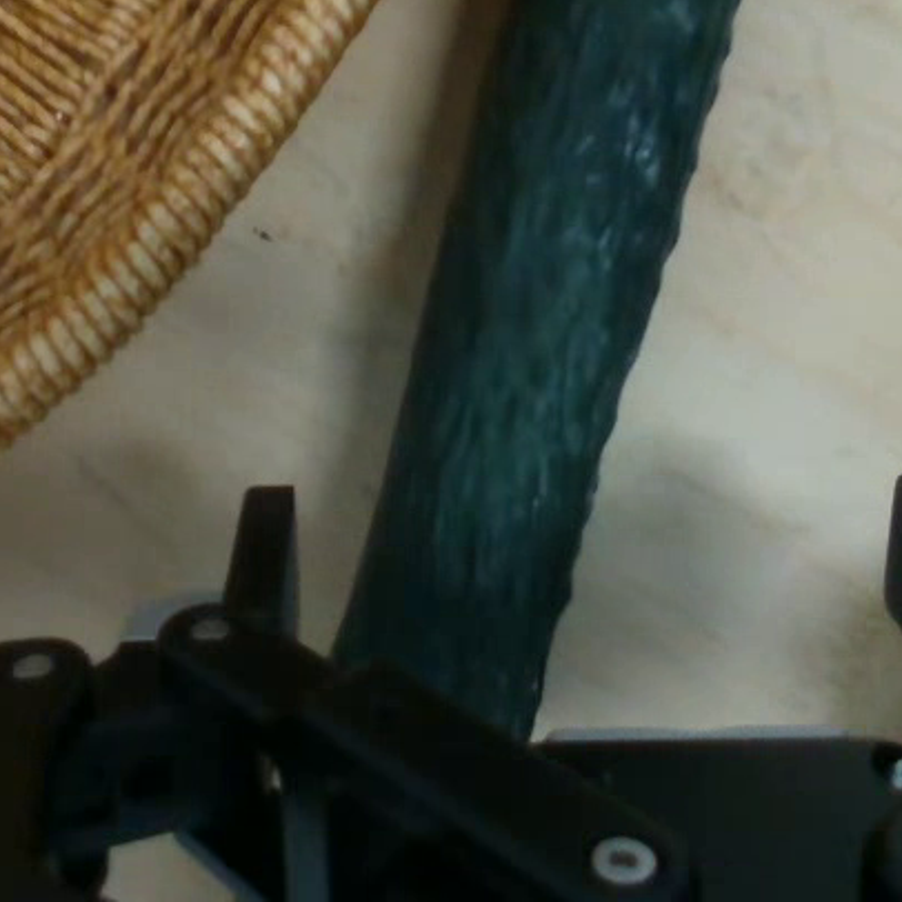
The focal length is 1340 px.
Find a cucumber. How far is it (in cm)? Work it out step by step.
Position in the image: (598, 96)
Opposite edges: (445, 234), (656, 289)
Size in pixels = sqrt((656 - 445)^2 + (289 - 234)^2) = 218 px
True size: about 3.5 cm
Depth = focal length * true size / size in pixels = 1340 * 3.5 / 218 = 21.5 cm
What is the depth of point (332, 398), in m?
0.244
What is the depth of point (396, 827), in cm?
10.7
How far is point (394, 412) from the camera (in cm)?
24.3
